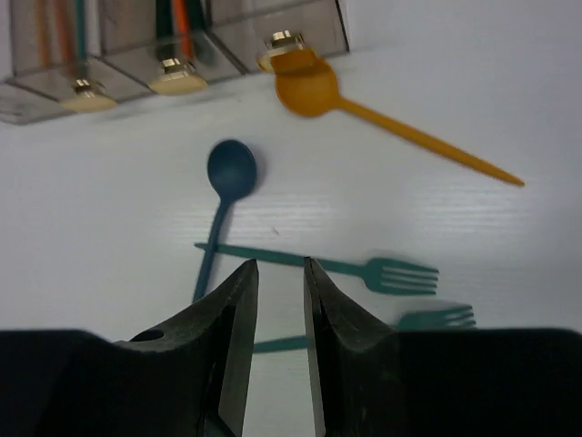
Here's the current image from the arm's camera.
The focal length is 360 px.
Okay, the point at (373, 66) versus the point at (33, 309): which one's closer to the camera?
the point at (373, 66)
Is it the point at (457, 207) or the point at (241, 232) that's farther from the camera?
the point at (241, 232)
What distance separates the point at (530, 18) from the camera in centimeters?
22.0cm
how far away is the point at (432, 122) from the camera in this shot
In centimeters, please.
23.4cm
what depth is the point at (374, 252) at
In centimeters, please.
24.1cm
